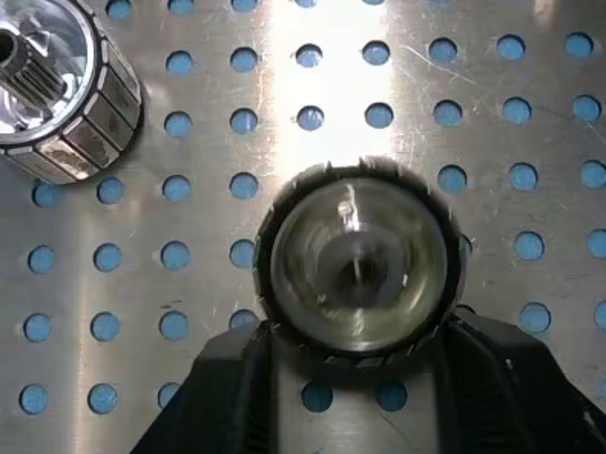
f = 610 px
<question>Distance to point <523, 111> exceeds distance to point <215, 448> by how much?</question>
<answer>5.5cm</answer>
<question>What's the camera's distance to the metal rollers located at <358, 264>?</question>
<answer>10.7cm</answer>
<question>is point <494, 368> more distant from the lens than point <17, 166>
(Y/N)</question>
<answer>N</answer>
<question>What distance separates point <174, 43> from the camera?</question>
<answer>13.5cm</answer>
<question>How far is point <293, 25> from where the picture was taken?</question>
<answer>13.5cm</answer>
